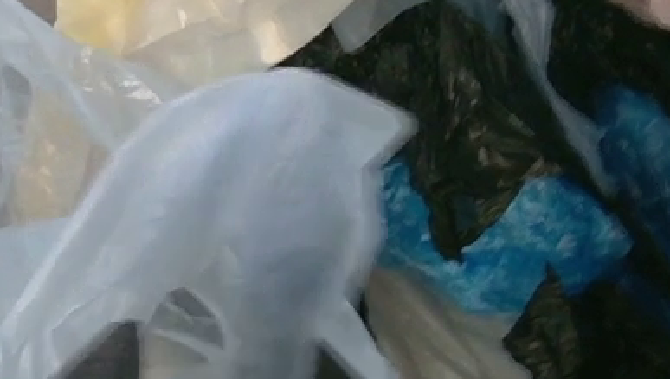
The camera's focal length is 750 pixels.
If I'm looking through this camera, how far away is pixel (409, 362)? 34.2 centimetres
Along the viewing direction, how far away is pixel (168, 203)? 13.7 centimetres
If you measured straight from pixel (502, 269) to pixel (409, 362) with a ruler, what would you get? 6.2 centimetres
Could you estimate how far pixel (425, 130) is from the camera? 25.6 centimetres
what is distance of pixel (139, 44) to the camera 23.1 centimetres
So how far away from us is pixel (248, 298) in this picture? 14.0 centimetres
